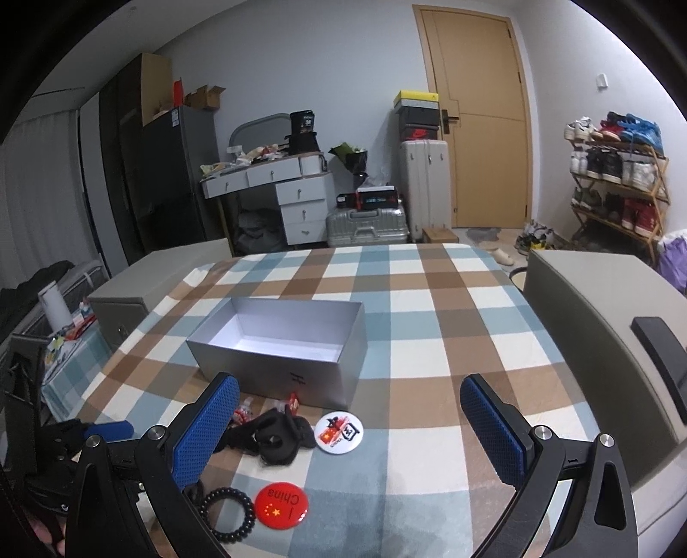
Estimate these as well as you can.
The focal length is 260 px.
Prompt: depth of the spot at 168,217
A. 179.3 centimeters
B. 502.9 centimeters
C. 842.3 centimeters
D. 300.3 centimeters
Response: A.

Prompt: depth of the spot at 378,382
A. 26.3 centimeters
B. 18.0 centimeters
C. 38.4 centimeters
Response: A.

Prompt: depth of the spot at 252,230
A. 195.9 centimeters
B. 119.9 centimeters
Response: A.

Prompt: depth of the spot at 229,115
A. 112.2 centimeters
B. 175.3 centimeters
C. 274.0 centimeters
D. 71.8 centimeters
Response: B.

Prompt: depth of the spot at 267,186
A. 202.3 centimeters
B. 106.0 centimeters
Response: A.

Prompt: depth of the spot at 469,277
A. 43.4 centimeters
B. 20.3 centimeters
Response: A.

